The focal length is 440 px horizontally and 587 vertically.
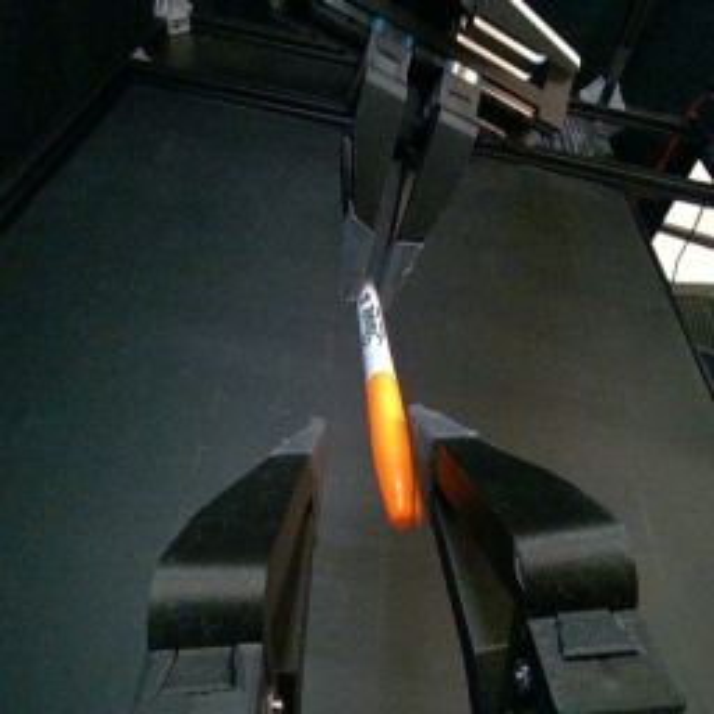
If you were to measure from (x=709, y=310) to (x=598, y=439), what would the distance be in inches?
23.11

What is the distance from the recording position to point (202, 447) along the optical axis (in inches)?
13.47

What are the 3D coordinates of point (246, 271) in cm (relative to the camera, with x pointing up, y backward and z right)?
(7.0, -45.0, -11.3)

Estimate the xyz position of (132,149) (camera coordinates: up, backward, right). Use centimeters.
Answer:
(20.0, -54.1, -28.0)

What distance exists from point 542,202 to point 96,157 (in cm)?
57.2

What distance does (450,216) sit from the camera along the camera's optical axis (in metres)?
0.545

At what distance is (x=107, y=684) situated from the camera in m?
0.255

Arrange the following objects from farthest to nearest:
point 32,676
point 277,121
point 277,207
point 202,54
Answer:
point 202,54
point 277,121
point 277,207
point 32,676

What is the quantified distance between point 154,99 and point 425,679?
63.5cm

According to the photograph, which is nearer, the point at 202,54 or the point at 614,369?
the point at 614,369

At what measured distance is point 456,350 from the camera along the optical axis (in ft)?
1.407

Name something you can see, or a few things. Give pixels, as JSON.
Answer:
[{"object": "cap", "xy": [394, 475]}]

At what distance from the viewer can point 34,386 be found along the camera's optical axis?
1.155ft

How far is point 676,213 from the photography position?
3.041 feet

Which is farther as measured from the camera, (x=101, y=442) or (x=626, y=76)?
(x=626, y=76)

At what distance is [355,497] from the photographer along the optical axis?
13.23 inches

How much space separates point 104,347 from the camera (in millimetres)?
380

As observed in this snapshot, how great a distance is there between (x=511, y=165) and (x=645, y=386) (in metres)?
0.310
